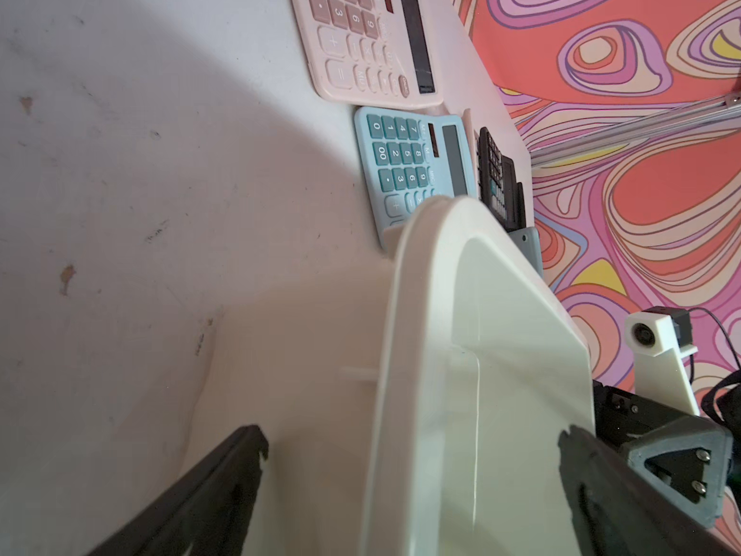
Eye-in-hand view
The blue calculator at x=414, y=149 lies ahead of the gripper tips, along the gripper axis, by 26.0 centimeters.
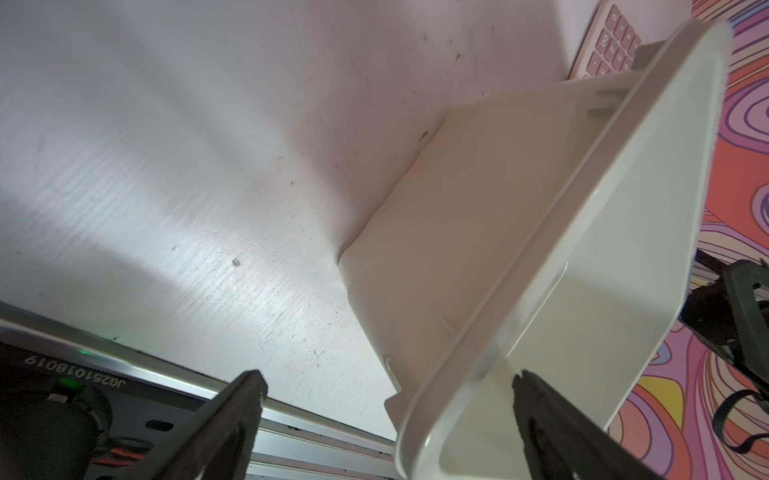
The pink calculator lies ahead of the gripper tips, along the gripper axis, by 28.7 centimeters.
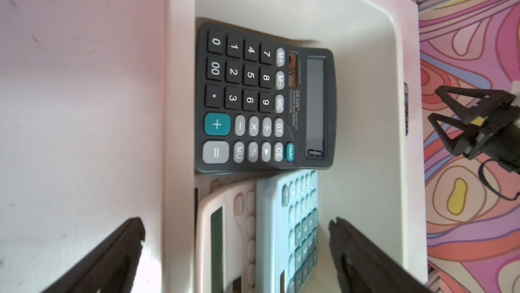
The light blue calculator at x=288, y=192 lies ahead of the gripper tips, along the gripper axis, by 7.2 centimeters.
